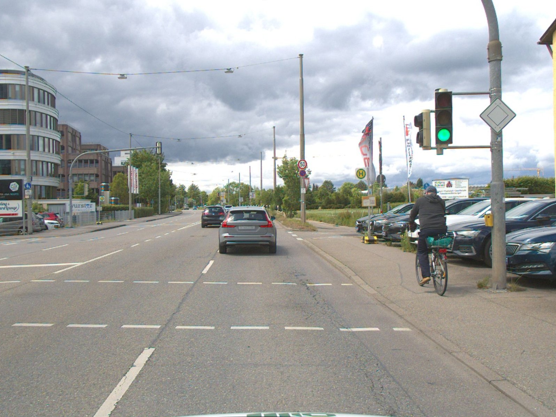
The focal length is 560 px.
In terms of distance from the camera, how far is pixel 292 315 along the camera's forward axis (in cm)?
808

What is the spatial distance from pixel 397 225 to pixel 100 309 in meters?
11.7

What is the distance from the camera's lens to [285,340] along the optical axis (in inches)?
258

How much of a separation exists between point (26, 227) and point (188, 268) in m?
25.4

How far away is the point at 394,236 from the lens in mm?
17986

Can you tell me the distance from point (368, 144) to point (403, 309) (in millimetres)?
16790

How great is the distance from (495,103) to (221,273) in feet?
22.3

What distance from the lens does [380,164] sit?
84.5 ft

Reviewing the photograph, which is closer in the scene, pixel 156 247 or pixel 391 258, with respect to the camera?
pixel 391 258

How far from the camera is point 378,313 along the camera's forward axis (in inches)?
328

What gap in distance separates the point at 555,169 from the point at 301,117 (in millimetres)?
16589

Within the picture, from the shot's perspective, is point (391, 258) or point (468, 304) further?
point (391, 258)

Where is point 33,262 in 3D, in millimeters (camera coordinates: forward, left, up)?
(15929, 7032, -1490)

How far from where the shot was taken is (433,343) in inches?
252

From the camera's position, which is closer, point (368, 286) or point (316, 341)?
point (316, 341)

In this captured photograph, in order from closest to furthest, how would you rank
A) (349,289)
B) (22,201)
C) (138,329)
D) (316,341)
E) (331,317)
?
(316,341) < (138,329) < (331,317) < (349,289) < (22,201)

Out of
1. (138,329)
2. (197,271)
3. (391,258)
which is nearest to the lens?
(138,329)

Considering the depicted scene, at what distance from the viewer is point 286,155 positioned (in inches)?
1829

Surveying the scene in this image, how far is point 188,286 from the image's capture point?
1078cm

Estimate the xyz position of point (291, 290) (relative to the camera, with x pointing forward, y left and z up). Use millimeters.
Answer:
(10422, -253, -1452)

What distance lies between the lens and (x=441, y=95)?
9.07 m

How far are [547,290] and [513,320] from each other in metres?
2.47

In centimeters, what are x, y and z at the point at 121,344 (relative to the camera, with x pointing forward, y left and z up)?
(626, 176, -146)
